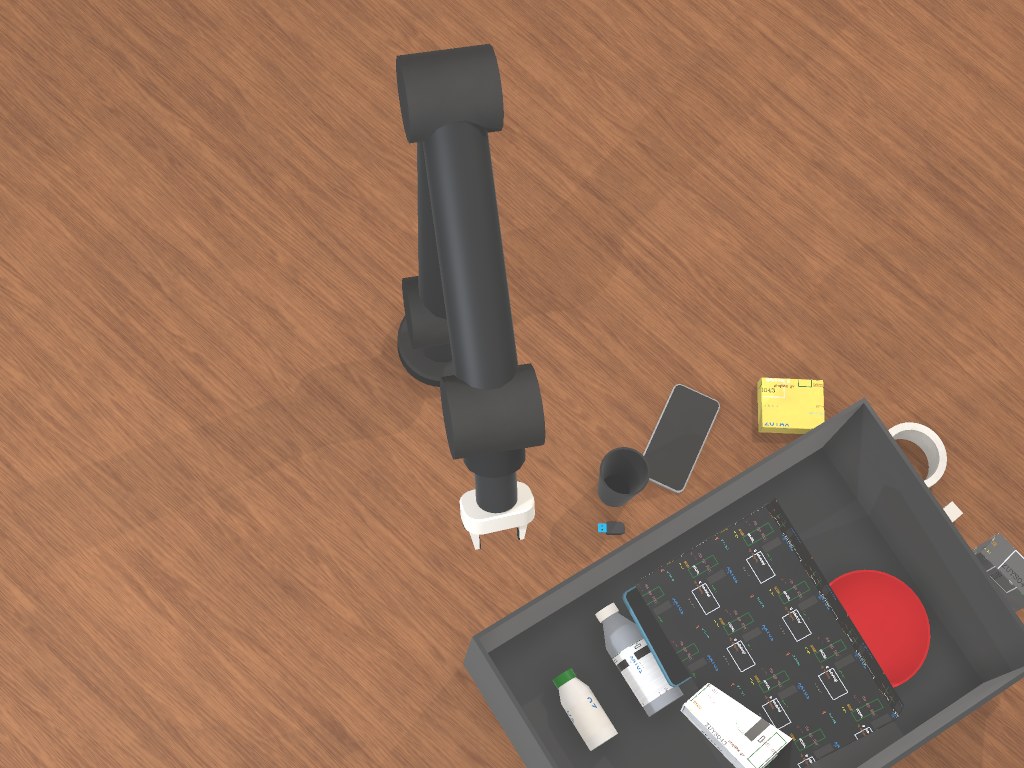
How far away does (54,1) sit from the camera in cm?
255.0

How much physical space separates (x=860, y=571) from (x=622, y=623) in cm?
33.9

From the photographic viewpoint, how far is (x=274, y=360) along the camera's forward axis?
2.408 m

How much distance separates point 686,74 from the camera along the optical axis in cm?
259.7

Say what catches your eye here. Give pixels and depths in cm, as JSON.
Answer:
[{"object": "box", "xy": [772, 636], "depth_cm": 213.3}, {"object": "cup", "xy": [622, 476], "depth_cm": 238.8}]

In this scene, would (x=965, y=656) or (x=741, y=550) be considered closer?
(x=741, y=550)

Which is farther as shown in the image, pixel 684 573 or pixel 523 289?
pixel 523 289

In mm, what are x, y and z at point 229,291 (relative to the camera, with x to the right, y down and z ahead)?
(-401, -131, 2434)

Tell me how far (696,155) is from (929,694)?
0.848 metres

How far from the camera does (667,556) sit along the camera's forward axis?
2364 mm

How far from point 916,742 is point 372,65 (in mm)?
1241

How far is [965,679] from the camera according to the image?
2.344 meters

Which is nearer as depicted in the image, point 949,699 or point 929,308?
point 949,699

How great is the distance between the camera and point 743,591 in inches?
84.23

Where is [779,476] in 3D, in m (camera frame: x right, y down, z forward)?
(0.376, 0.130, 2.412)

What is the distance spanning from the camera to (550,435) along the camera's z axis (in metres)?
2.407

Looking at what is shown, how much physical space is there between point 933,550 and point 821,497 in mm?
196

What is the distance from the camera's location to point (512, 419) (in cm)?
190.2
